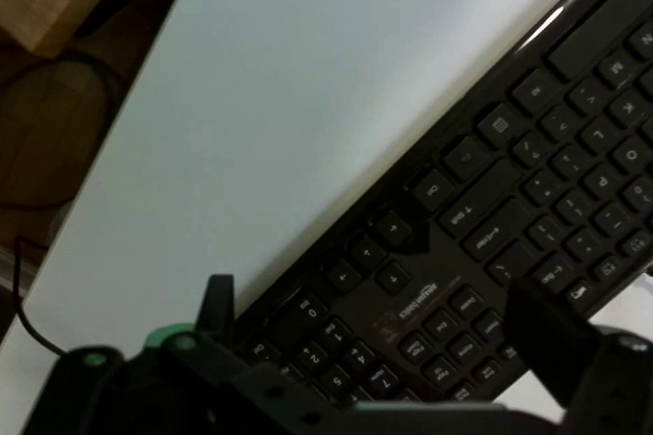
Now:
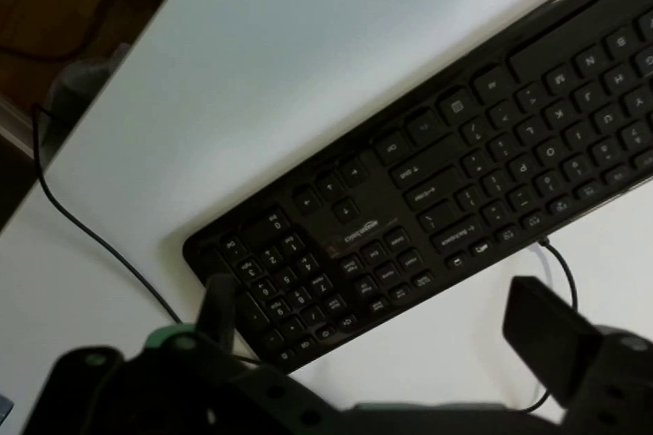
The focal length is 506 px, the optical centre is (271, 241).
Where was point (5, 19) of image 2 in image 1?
[4, 177]
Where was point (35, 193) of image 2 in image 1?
[15, 330]
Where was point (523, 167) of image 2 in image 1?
[602, 181]
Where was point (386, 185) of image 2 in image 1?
[436, 236]
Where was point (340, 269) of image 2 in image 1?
[402, 354]
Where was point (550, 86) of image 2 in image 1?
[607, 78]
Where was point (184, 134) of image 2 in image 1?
[180, 226]
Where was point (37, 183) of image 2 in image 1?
[16, 317]
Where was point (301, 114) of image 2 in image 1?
[314, 174]
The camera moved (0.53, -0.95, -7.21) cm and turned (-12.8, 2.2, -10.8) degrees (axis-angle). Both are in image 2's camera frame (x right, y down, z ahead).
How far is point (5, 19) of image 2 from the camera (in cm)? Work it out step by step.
Same point in image 1: (4, 177)
Lens distortion: small
With the camera's turn undone = (4, 177) rotated by (12.8, -2.2, 10.8) degrees = (-11, -2)
Parallax in y = -2 - 19 = -21 px
Pixels from centre = -2 - 241 = -243 px
Depth = (focal length · move down - pixels from centre · move ahead) / parallax = (506 · (-0.95) - (-243) · (-7.21)) / (-21) = (-480.7 - 1752.03) / (-21) = -2232.73 / (-21) = 106.3 cm
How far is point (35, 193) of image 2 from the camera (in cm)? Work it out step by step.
Same point in image 1: (15, 330)
Lens distortion: small
With the camera's turn undone = (15, 330) rotated by (12.8, -2.2, 10.8) degrees = (-11, 165)
Parallax in x = -11 - 35 = -46 px
Pixels from centre = -11 - 271 = -282 px
Depth = (focal length · move right - pixels from centre · move ahead) / parallax = (506 · 0.53 - (-282) · (-7.21)) / (-46) = (268.18 - 2033.22) / (-46) = -1765.04 / (-46) = 38.4 cm
